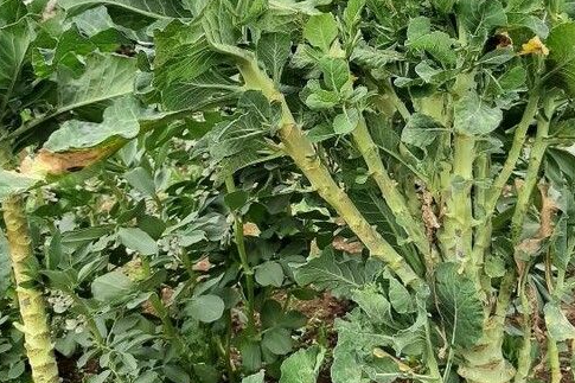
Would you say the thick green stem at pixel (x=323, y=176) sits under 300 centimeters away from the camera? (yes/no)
yes

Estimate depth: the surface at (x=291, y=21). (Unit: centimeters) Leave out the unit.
172.9

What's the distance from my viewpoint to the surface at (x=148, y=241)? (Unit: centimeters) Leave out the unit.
193.8

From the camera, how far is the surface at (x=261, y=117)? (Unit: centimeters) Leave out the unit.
164.8

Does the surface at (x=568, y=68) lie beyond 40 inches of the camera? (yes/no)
yes

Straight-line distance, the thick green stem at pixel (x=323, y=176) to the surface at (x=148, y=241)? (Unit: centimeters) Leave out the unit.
35.8

